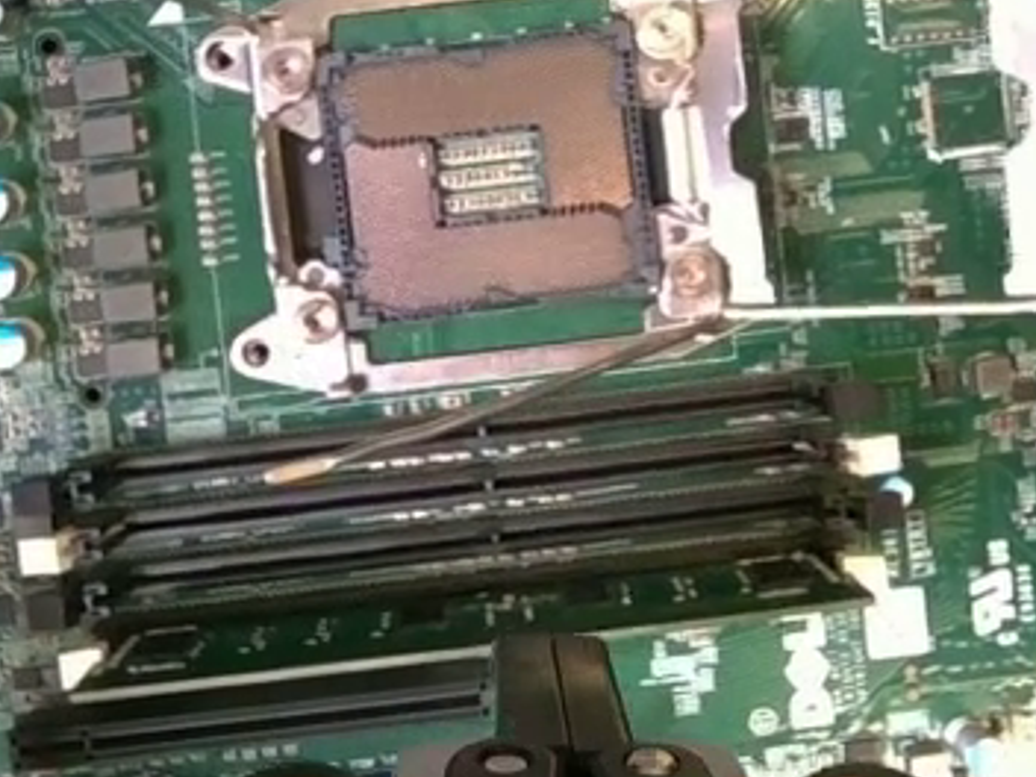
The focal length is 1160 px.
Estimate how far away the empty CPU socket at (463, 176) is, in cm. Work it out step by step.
Real span ≈ 5.6 cm
Edge pixels: (343, 189), (642, 159)
Apparent span = √((642 - 343)² + (189 - 159)²) = 301 px
Depth = focal length × real span / apparent span = 1160 × 5.6 / 301 = 21.6 cm
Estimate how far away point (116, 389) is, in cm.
22.0
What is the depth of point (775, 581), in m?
0.20
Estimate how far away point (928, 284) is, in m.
0.22
